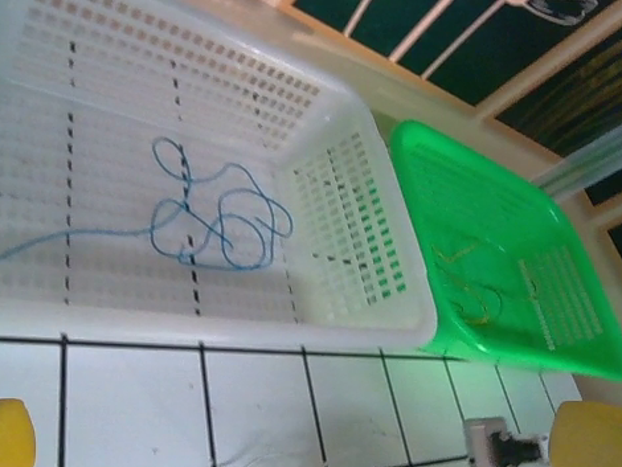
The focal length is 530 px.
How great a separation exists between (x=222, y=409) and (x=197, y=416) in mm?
21

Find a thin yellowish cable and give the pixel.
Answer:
(482, 298)

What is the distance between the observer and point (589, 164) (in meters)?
0.834

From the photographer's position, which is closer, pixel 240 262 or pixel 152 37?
pixel 152 37

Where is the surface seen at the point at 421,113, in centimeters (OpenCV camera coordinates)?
(13.8, -15.1, 66.6)

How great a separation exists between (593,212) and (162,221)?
0.707 m

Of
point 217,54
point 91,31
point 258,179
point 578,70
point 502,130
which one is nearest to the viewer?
point 91,31

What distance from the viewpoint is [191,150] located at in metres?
0.470

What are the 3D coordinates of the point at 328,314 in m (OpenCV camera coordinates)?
(0.015, 0.071, 0.462)

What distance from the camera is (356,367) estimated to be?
0.481 metres

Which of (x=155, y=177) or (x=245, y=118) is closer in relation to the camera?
(x=155, y=177)

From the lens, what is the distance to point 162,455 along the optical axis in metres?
0.328

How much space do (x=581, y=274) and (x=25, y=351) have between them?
674mm

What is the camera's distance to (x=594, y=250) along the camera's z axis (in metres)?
0.830

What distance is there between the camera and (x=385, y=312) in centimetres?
42.6

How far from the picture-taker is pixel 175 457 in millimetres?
333

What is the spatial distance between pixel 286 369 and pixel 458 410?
0.223 metres

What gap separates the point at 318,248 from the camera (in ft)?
1.597

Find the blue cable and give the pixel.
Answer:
(219, 213)
